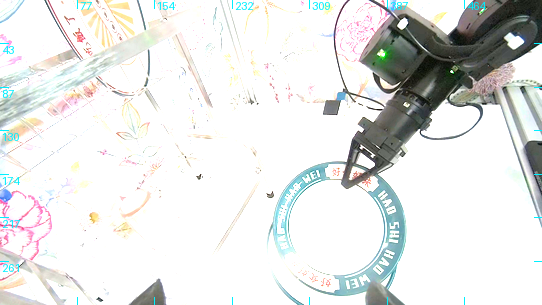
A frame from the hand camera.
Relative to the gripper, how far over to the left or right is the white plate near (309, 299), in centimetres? To be in line with the white plate near (309, 299), the fingertips should slide 6.2cm right.
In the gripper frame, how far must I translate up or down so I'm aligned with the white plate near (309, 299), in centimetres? The vertical component of the white plate near (309, 299)'s offset from the gripper axis, in the wrist image, is 18.2cm down.
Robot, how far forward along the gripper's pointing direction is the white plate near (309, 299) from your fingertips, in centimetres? The gripper's remaining advance to be level with the white plate near (309, 299) is 12.2cm.
